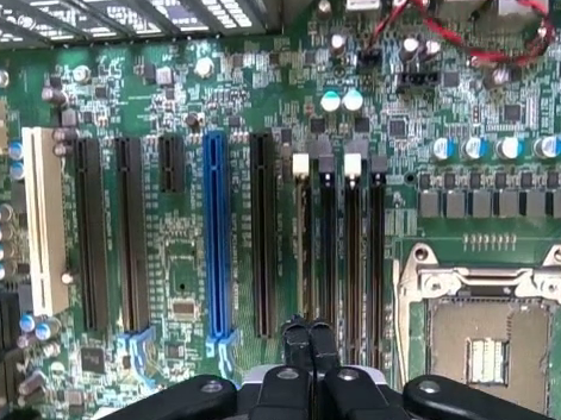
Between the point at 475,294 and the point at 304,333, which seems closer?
the point at 304,333

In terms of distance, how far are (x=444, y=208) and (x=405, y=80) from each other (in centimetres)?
5.5

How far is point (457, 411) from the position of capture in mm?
94

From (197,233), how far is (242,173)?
3.5 centimetres

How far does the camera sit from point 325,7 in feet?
0.605

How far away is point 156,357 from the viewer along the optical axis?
0.223m

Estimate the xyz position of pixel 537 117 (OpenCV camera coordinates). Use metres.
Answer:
(0.104, -0.038, 0.191)

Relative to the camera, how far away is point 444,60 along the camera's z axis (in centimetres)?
19.3

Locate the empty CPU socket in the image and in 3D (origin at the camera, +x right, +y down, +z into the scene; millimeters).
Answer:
(491, 342), at (90, 56, 201)

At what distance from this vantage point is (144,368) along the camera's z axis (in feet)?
0.719

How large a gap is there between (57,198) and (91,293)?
0.047m

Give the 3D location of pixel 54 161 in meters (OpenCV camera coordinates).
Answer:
(-0.103, -0.022, 0.211)

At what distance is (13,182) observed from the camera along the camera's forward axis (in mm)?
218

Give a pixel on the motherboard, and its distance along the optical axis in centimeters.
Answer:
(187, 246), 21.5 centimeters

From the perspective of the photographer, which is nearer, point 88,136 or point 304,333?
point 304,333

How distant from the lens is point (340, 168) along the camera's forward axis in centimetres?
20.1

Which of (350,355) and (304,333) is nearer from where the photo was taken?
(304,333)

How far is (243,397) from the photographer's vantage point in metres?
0.107

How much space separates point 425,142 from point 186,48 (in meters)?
0.112
